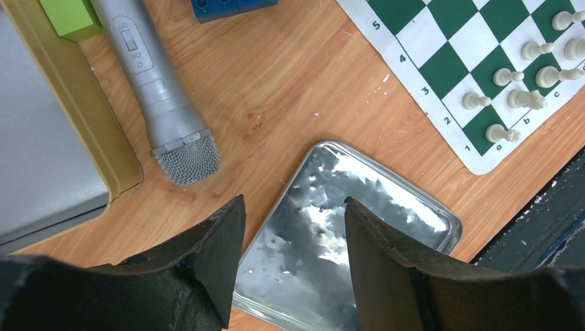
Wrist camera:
Can you tell me the distance from the gripper's fingers to the silver tray at (293,291) in mm?
185 mm
how much further forward from fingertips to the board at (443,41)
[mm]
175 mm
Check: the board at (443,41) lies to the left of the end effector?
No
Does the end effector need a leftward or rightward shift to align with the white pawn at (504,76)?
Right
